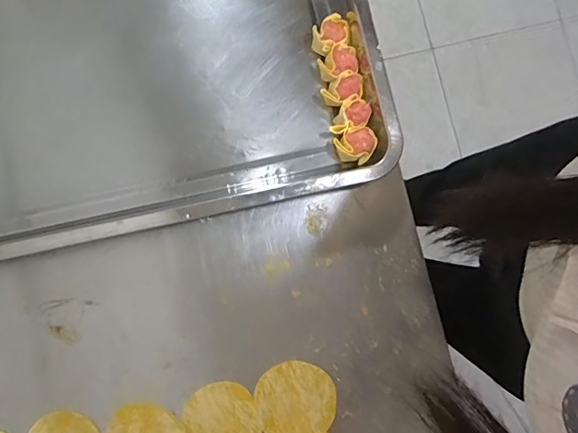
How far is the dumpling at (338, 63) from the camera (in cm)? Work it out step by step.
Endpoints: (318, 69), (357, 54)
Real size ≈ 4.4 cm
Size in pixels = √((357 − 318)² + (69 − 54)²) = 42 px
Focal length ≈ 440 px
Distance = focal length × real size / size in pixels = 440 × 4.4 / 42 = 46.1 cm
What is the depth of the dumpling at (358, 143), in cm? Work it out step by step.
Endpoints: (332, 143), (378, 143)
Real size ≈ 4.9 cm
Size in pixels = 378 − 332 = 46 px
Distance = focal length × real size / size in pixels = 440 × 4.9 / 46 = 46.9 cm
